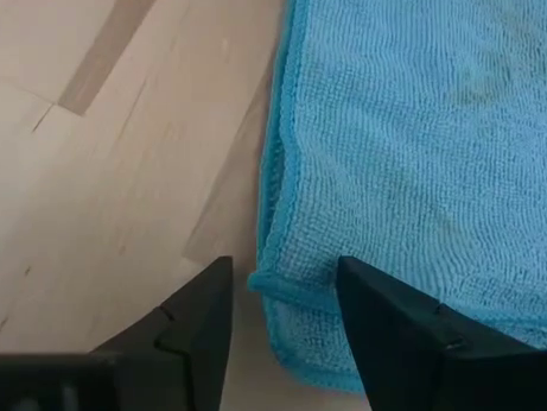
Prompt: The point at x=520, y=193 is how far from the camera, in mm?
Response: Roughly 143 mm from the viewpoint.

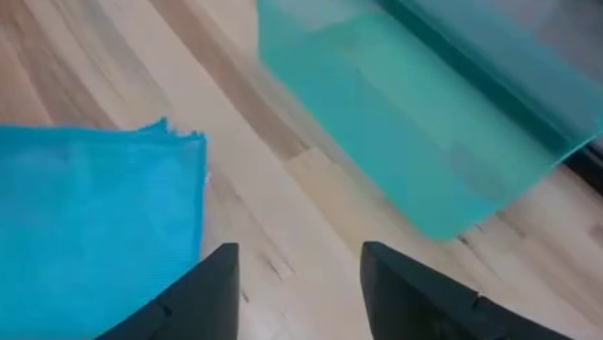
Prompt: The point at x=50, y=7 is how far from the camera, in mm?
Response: Roughly 382 mm from the viewpoint.

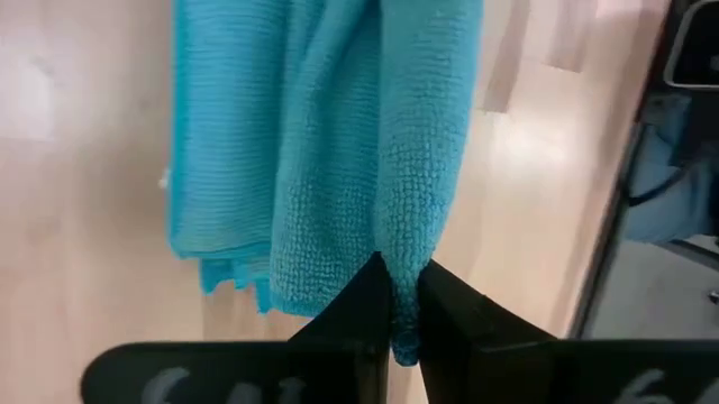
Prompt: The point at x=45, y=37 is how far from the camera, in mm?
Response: Roughly 102 mm from the viewpoint.

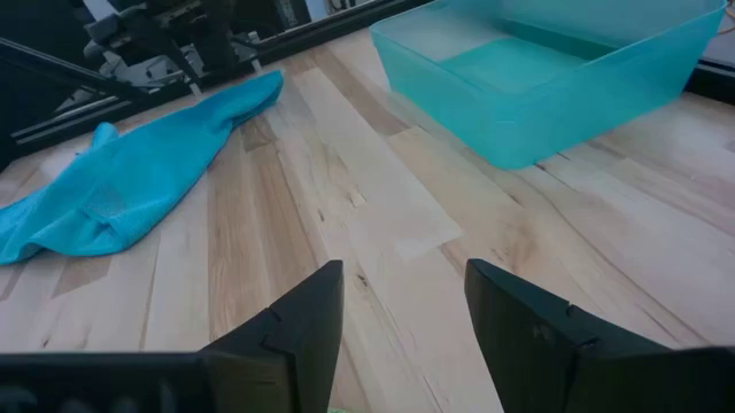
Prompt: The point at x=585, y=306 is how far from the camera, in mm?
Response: Roughly 190 mm from the viewpoint.

